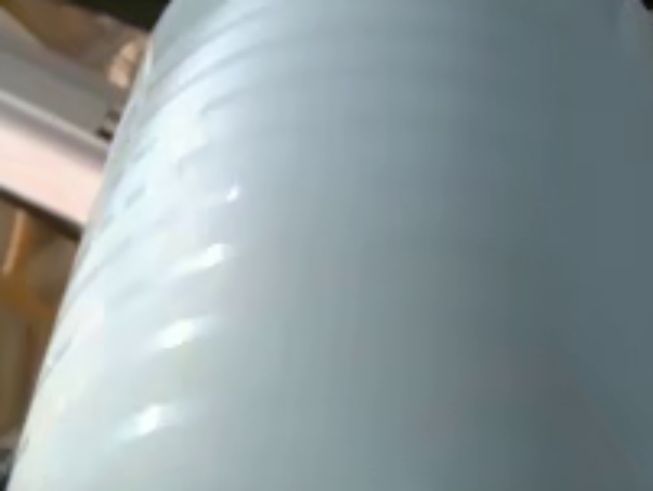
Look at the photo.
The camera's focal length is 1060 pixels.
Has pixel 102,456 got more than 15 centimeters of space between it and the camera? True or false?
Answer:
False.
the camera and pixel 485,82 less than 4 centimeters apart? True or false?
Answer:
False.
Is pixel 307,8 more than 5 centimeters from where the picture was taken? True or false?
Answer:
True.
Depth of pixel 173,89 minus depth of pixel 557,382? [cm] Tell me briefly.
Answer:
Depth difference is 2.5 centimeters.
Compute the depth of pixel 381,134 in camera coordinates. [cm] Tell me briefly.
Answer:
Depth: 8.1 centimeters.
What's the depth to pixel 345,473? [cm] Tell me briefly.
Answer:
Maybe 6.4 centimeters.
So how far is pixel 345,473 from pixel 307,8? [cm] Tell me briefly.
Answer:
Straight line: 4.6 centimeters.
